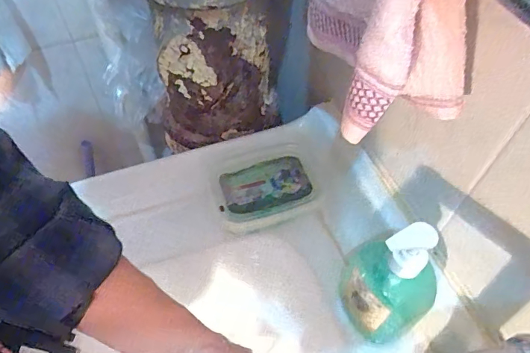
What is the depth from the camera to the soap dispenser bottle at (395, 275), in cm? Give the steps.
Edges: (390, 235), (390, 342)
Actual size parallel to the image plane ≈ 10.8 cm
Apparent size = 342 - 235 = 107 px
Focal length ≈ 420 px
Depth = focal length · actual size / apparent size = 420 · 10.8 / 107 = 42.4 cm
